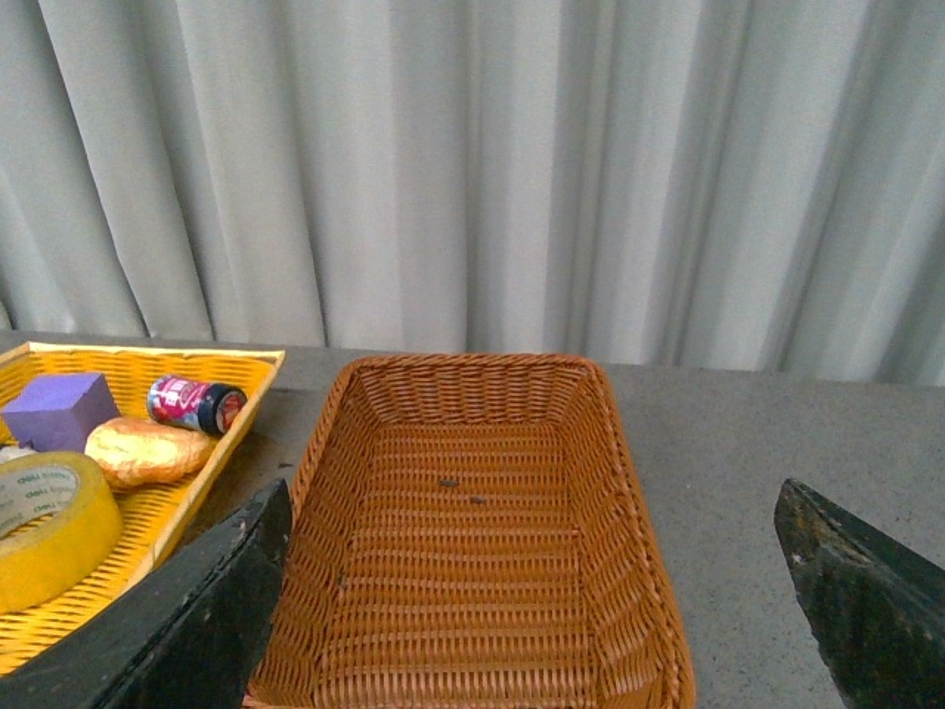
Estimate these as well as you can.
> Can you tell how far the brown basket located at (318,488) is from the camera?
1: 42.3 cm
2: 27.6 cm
1: 42.3 cm
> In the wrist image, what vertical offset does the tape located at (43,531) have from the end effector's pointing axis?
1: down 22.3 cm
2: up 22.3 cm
1: down 22.3 cm
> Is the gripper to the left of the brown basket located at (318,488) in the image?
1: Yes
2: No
2: No
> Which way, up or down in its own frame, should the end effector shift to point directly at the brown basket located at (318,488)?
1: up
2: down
2: down
